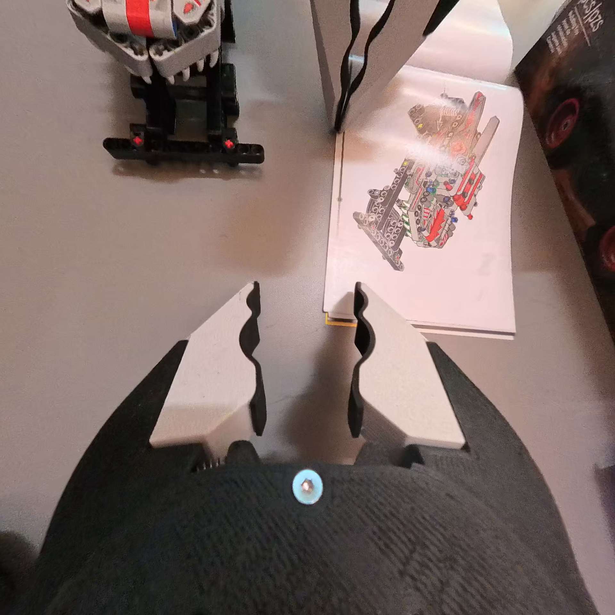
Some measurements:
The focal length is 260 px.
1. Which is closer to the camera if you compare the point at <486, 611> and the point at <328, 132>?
The point at <486, 611>, I think.
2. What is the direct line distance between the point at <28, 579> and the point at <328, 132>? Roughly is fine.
Approximately 29 cm.
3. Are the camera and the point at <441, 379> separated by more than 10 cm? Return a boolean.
False
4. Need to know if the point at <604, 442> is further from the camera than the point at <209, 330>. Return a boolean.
True
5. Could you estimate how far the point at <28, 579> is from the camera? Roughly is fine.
The depth is 12 cm.
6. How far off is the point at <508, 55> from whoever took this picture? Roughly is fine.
About 20 cm from the camera.
